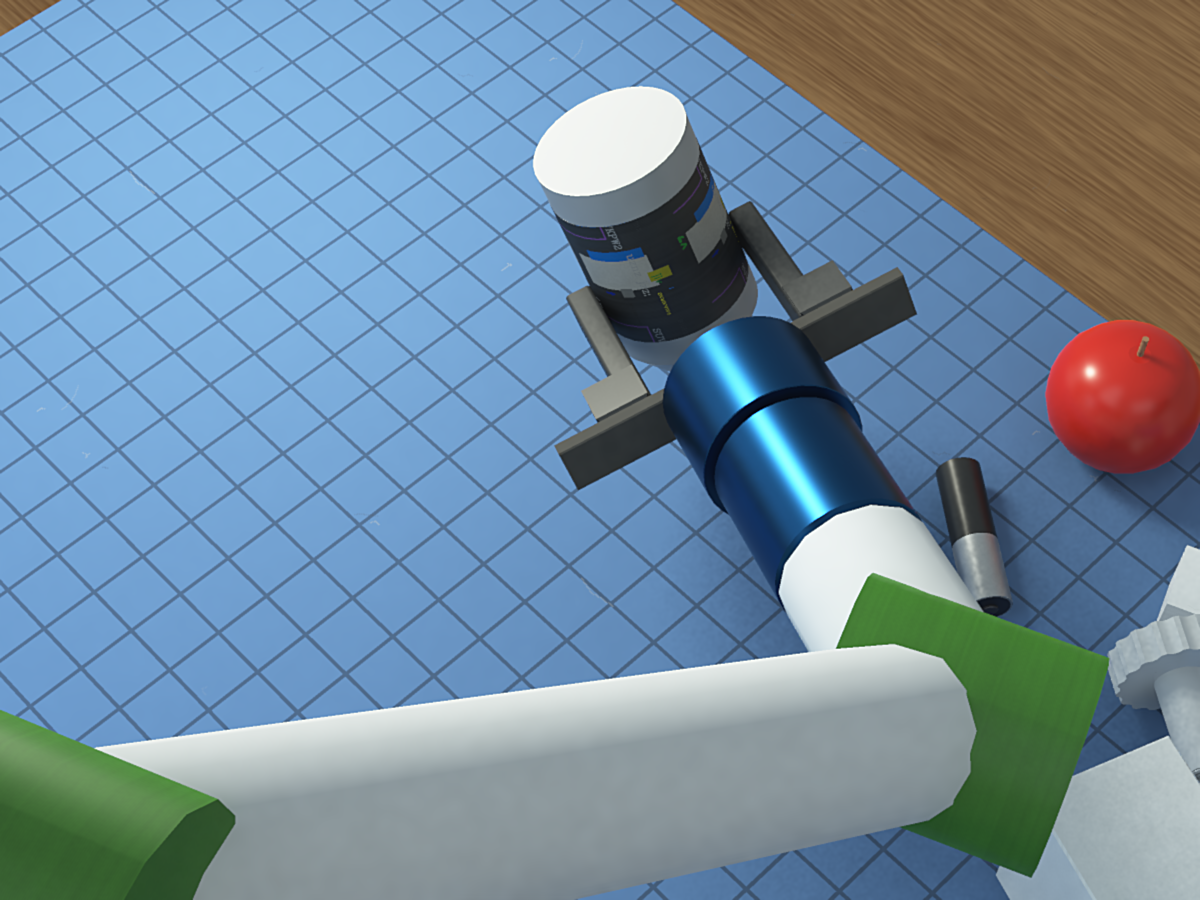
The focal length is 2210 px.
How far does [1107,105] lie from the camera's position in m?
2.079

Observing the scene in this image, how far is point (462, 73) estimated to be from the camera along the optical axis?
102.1cm

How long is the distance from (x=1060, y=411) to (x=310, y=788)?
491 mm

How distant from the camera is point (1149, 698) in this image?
0.832 m

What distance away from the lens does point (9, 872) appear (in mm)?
400

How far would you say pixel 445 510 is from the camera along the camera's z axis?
88.6 cm

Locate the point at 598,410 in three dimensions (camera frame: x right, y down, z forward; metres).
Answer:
(-0.001, -0.014, 0.768)

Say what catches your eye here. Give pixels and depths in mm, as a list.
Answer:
- battery (973,534): 863 mm

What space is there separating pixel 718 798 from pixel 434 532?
0.360 m

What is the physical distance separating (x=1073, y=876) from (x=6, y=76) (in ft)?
1.976

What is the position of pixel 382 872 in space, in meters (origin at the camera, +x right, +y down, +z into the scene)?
(-0.046, 0.089, 0.467)

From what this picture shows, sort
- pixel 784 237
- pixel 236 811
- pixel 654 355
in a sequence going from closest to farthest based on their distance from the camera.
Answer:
1. pixel 236 811
2. pixel 654 355
3. pixel 784 237

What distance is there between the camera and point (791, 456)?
2.290 ft

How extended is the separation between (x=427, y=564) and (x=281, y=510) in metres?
0.064

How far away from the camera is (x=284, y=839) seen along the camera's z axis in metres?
0.450

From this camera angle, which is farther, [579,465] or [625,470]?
[625,470]

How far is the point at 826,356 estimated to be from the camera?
0.772 metres

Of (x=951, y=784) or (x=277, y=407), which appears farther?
(x=277, y=407)
